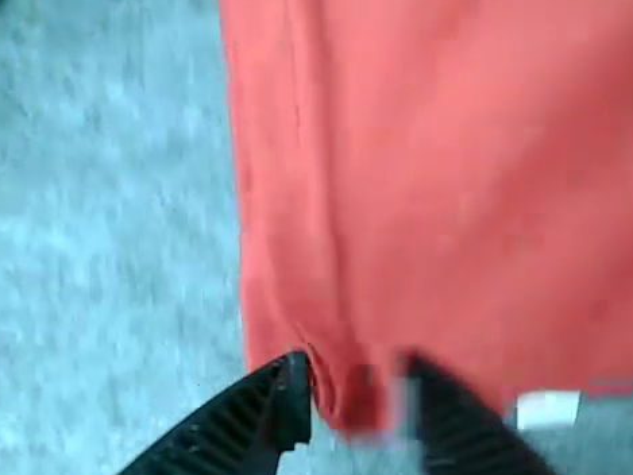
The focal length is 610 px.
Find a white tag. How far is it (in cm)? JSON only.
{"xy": [547, 410], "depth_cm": 15.7}
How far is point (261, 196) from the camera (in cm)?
15.4
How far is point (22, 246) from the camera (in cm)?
15.6
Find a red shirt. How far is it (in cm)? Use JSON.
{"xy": [459, 157], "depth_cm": 15.2}
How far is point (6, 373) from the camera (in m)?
0.162
